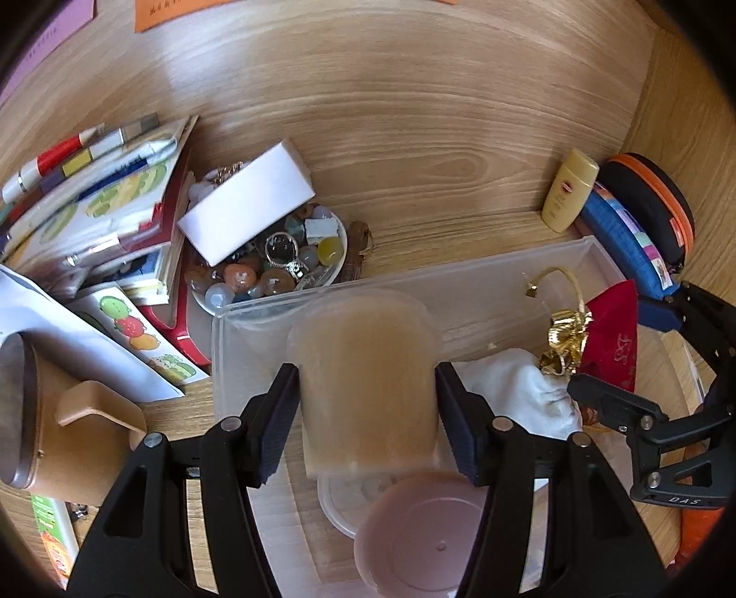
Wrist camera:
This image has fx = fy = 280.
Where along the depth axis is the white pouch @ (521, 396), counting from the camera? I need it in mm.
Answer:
116 millimeters
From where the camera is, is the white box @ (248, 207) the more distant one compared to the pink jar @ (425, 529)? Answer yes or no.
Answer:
Yes
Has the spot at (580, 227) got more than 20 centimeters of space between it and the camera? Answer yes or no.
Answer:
Yes
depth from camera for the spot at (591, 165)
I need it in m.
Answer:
0.198 meters
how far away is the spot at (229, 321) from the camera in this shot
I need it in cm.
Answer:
12.6 centimeters
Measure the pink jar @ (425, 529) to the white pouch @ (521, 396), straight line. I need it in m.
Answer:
0.077 meters
